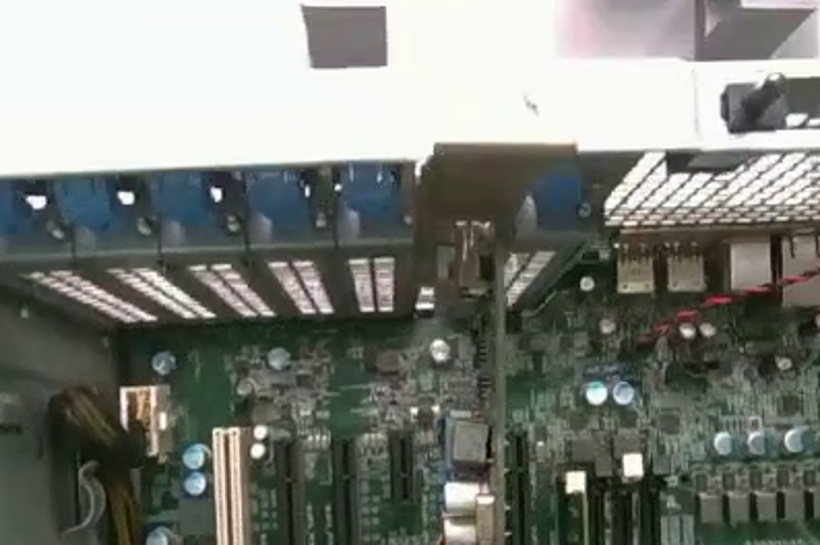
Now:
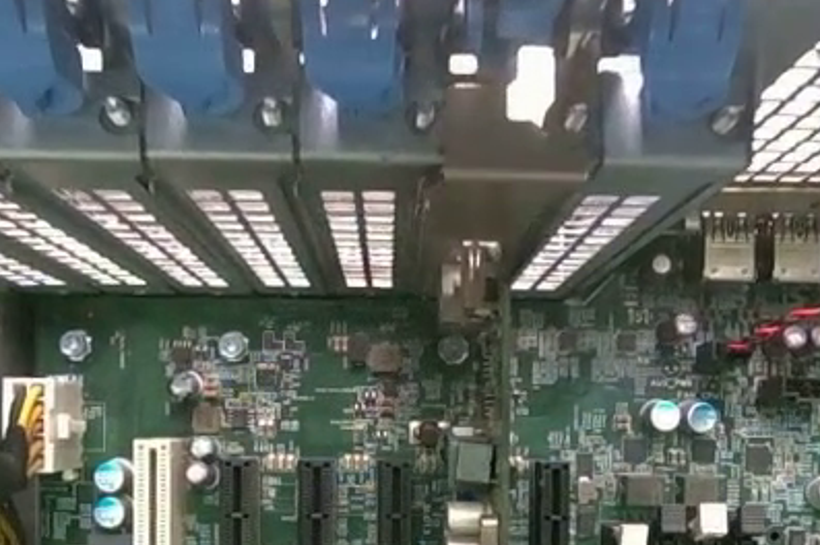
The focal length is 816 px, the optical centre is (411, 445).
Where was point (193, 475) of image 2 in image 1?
[255, 454]
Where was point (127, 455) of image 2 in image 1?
[205, 441]
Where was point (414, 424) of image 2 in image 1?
[413, 409]
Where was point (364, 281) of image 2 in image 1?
[373, 308]
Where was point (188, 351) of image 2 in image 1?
[246, 364]
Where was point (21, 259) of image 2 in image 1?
[139, 305]
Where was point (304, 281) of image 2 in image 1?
[330, 310]
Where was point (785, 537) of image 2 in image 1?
[693, 480]
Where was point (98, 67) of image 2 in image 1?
[219, 198]
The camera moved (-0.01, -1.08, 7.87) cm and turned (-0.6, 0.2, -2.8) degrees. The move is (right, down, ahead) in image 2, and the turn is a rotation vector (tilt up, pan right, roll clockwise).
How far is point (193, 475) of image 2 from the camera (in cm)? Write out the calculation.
Match in image 1: (255, 454)
Lens distortion: small
Without the rotation = (255, 454) rotated by (0.6, -0.2, 2.8) degrees = (252, 438)
Shift in x = 252 − 193 = 59 px
Pixels from centre = 252 − 411 = -159 px
Depth = (focal length × move right − pixels from centre × move ahead) ÷ shift = (816 × (-0.01) − (-159) × 7.87) ÷ 59 = (-8.16 − (-1251.33)) ÷ 59 = 1243.17 ÷ 59 = 21.1 cm
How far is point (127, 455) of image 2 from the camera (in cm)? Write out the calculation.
Match in image 1: (205, 441)
Lens distortion: small
Without the rotation = (205, 441) rotated by (0.6, -0.2, 2.8) degrees = (203, 422)
Shift in x = 203 − 127 = 76 px
Pixels from centre = 203 − 411 = -208 px
Depth = (focal length × move right − pixels from centre × move ahead) ÷ shift = (816 × (-0.01) − (-208) × 7.87) ÷ 76 = (-8.16 − (-1636.96)) ÷ 76 = 1628.8 ÷ 76 = 21.4 cm
